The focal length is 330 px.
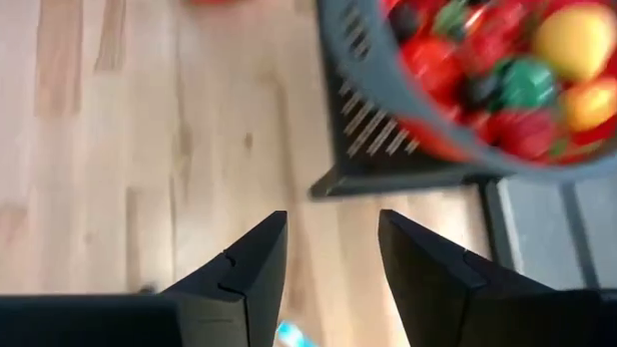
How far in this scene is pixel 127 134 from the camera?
1.110 ft

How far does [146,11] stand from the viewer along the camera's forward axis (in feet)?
1.20

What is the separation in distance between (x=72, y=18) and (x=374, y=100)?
14.56 inches

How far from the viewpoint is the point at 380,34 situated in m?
0.17

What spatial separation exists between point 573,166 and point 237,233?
0.924 feet

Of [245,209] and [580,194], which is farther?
[580,194]

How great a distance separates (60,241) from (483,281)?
0.37 m

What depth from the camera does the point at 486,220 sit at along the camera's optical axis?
39.7 centimetres

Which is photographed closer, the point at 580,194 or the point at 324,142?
the point at 324,142

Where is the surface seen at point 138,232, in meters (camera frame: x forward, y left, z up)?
(0.323, 0.169, -0.058)

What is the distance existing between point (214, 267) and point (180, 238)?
0.945 ft

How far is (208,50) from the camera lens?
37.2 cm

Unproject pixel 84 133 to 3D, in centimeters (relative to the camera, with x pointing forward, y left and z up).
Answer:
(33.1, 22.9, 4.1)

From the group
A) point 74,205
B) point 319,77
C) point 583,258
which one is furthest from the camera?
point 583,258

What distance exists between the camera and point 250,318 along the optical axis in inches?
2.47

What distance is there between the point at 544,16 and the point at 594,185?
5.456 ft

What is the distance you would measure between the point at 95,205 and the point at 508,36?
1.268 ft

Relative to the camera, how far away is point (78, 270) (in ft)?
1.01

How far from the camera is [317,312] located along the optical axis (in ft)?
1.12

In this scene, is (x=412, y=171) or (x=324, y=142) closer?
(x=412, y=171)

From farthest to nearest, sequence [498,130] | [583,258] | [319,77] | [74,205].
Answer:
[583,258] > [319,77] > [74,205] > [498,130]

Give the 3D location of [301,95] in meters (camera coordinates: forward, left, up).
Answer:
(0.383, 0.008, 0.091)

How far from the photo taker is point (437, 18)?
22.0cm
